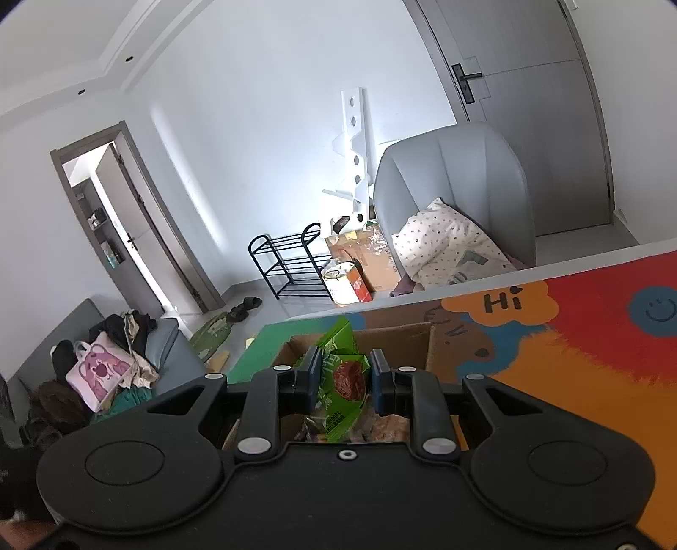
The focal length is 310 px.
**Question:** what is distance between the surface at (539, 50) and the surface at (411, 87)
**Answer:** 0.78 meters

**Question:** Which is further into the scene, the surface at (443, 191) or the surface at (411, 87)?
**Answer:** the surface at (411, 87)

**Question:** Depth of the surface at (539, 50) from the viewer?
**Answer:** 1.09 meters

